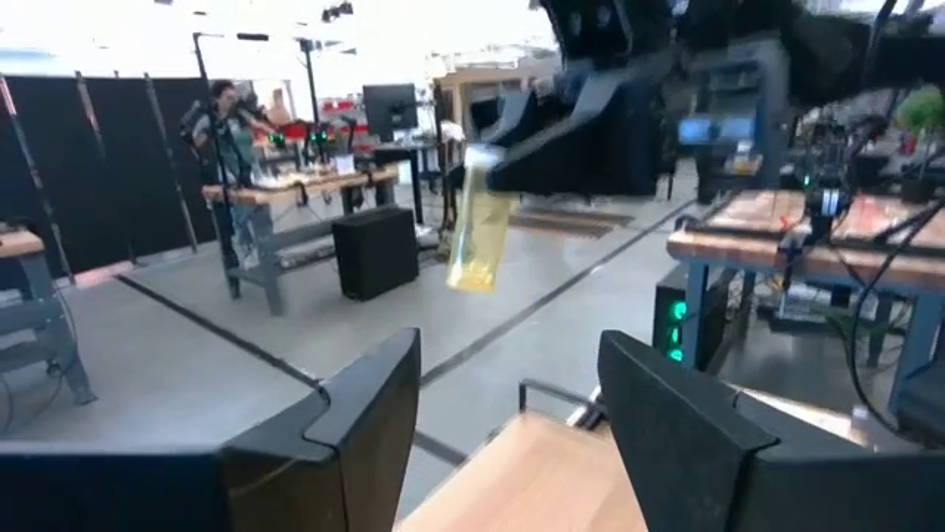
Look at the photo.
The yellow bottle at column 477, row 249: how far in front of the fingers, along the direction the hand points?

Around 9.4 cm.

